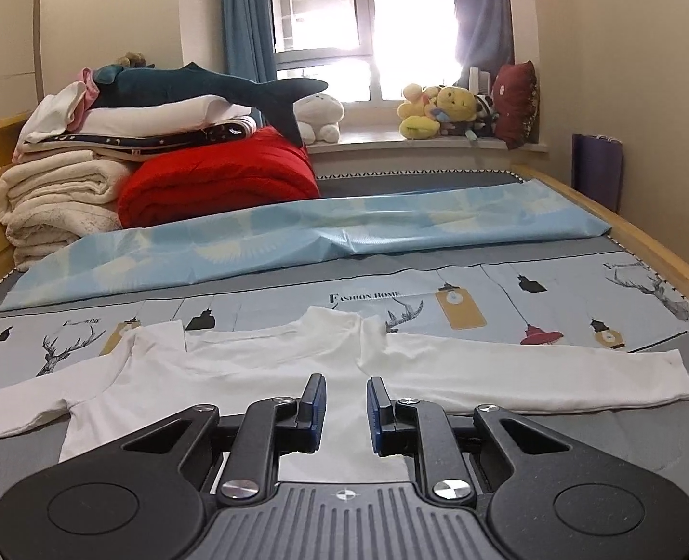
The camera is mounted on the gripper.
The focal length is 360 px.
What is the distance between the camera and point <154, 147>?
Answer:
91.8 cm
Estimate depth: point <654, 256>.
Answer:
61.6 cm
distance camera the white shirt near <254, 367>
Answer:
50.0 cm
Which is nearer to the camera, would you say: point <344, 180> or point <178, 199>?
Answer:
Point <178, 199>
